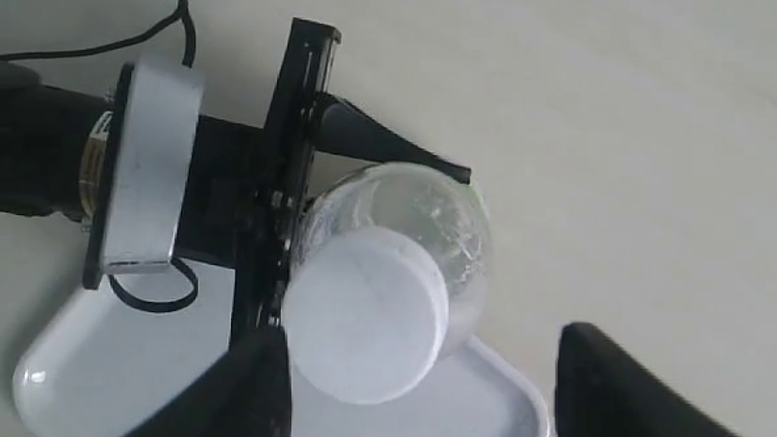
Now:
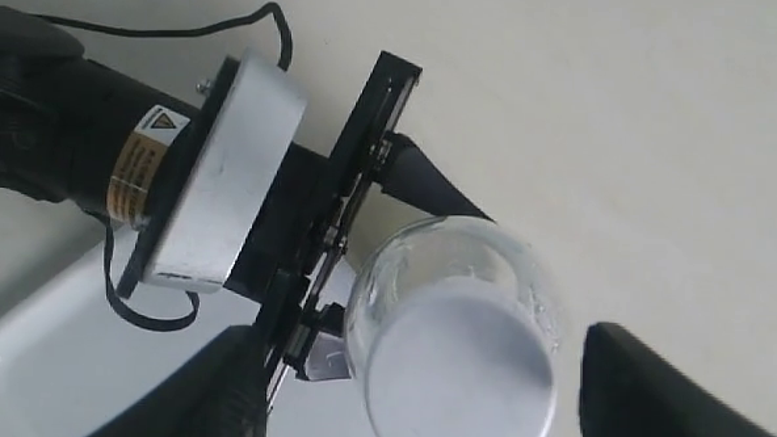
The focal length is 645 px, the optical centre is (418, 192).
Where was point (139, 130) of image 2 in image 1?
[94, 135]
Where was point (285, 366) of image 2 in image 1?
[274, 319]
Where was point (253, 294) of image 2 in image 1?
[226, 262]
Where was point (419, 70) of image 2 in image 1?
[332, 29]
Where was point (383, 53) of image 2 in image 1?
[295, 19]
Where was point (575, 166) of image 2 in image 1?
[526, 93]
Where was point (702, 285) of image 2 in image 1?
[669, 181]
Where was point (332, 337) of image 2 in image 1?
hidden
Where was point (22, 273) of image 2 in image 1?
[48, 291]
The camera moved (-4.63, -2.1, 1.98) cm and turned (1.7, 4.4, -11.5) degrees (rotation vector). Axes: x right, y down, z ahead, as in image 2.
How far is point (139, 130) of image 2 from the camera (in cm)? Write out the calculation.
Match in image 1: (94, 135)
Lens distortion: small
With the camera's turn undone = (94, 135) rotated by (-1.7, -4.4, 11.5) degrees = (48, 81)
Disparity in x = 48 - 139 = -91 px
Pixels from centre = 48 - 418 = -370 px
Depth = (focal length × move right - pixels from centre × move ahead) / disparity = (645 × (-4.63) - (-370) × 1.98) / (-91) = (-2986.35 - (-732.6)) / (-91) = -2253.75 / (-91) = 24.8 cm
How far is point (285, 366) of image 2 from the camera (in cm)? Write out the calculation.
Match in image 1: (274, 319)
Lens distortion: small
With the camera's turn undone = (274, 319) rotated by (-1.7, -4.4, 11.5) degrees = (195, 305)
Disparity in x = 195 - 285 = -90 px
Pixels from centre = 195 - 418 = -223 px
Depth = (focal length × move right - pixels from centre × move ahead) / disparity = (645 × (-4.63) - (-223) × 1.98) / (-90) = (-2986.35 - (-441.54)) / (-90) = -2544.81 / (-90) = 28.3 cm
